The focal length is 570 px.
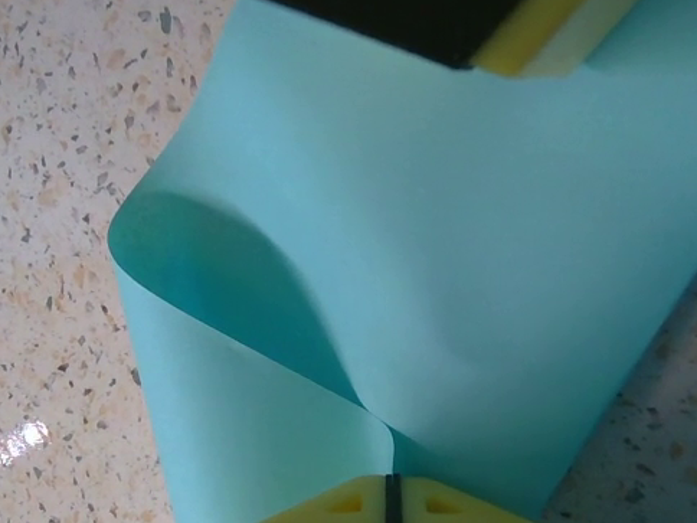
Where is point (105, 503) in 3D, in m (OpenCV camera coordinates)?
(-0.055, 0.055, 0.128)

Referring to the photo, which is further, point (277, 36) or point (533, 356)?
point (277, 36)

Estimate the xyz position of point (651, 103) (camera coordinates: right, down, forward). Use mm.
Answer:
(43, -22, 78)

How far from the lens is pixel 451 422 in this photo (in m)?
0.090

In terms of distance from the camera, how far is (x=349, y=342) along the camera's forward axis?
0.098 meters

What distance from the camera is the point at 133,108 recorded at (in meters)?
0.124

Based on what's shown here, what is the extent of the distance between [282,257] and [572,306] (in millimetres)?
51

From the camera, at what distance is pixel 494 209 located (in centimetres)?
8.7

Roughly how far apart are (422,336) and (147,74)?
0.264 feet

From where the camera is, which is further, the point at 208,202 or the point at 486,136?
the point at 208,202

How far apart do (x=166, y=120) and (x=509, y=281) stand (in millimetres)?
78

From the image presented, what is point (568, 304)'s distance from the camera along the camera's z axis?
3.24 inches

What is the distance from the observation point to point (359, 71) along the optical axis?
0.098 m

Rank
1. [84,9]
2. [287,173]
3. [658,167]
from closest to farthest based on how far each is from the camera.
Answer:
1. [658,167]
2. [287,173]
3. [84,9]

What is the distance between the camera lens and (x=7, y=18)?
141 millimetres

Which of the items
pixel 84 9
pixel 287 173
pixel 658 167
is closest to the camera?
pixel 658 167

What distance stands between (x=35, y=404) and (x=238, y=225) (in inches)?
2.96

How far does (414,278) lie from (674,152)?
0.139 ft

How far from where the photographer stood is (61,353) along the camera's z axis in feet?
0.441

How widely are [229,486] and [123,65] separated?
90mm

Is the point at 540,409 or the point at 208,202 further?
the point at 208,202

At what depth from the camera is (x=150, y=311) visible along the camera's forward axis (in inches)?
4.23

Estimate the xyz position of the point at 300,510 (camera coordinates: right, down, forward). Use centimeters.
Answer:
(-0.7, 3.4, 7.6)
